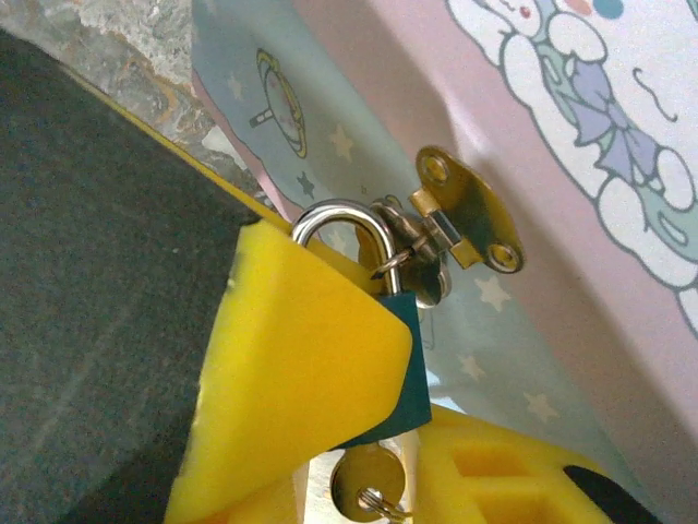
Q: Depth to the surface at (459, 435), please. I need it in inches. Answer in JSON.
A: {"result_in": 2.9}
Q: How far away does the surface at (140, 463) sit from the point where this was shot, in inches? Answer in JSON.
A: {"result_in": 1.7}
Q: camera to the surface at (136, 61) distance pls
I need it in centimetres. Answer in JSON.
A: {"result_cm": 17.4}
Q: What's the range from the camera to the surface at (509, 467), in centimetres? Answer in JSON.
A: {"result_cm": 7.1}
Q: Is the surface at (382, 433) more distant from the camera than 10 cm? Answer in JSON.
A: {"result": false}
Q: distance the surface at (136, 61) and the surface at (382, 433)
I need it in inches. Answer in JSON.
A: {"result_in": 7.0}
